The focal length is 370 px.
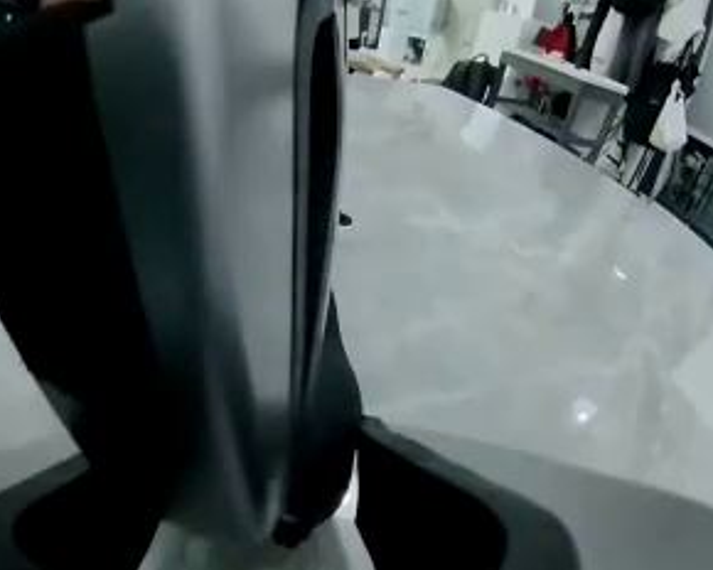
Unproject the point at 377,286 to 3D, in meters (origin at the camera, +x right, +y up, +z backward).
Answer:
(0.012, -0.001, -0.209)

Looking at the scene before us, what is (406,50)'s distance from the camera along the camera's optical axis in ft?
14.888

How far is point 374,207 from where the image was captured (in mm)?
271

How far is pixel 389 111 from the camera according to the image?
476 mm

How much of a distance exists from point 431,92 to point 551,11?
2827mm

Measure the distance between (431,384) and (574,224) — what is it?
246mm

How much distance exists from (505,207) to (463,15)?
363.9cm

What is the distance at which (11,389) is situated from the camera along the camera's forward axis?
0.109 metres

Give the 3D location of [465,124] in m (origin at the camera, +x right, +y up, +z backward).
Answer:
(0.161, 0.221, -0.501)

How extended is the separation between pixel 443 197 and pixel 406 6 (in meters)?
5.309

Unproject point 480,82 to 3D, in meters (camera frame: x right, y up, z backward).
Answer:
(0.740, 1.104, -1.929)

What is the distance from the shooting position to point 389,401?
0.156 metres

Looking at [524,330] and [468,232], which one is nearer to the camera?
[524,330]

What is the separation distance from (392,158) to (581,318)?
8.38 inches

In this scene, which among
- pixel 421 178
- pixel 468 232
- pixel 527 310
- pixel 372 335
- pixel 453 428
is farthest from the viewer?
pixel 421 178

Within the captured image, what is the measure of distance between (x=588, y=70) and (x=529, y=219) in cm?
259.8

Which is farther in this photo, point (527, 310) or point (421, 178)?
point (421, 178)

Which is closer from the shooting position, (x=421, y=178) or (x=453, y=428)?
(x=453, y=428)

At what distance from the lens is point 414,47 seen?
456.7 cm

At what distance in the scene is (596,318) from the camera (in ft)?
0.757

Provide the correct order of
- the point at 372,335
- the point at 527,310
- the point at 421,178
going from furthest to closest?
the point at 421,178
the point at 527,310
the point at 372,335

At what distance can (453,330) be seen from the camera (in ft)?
0.642

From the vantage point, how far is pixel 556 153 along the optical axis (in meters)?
0.497
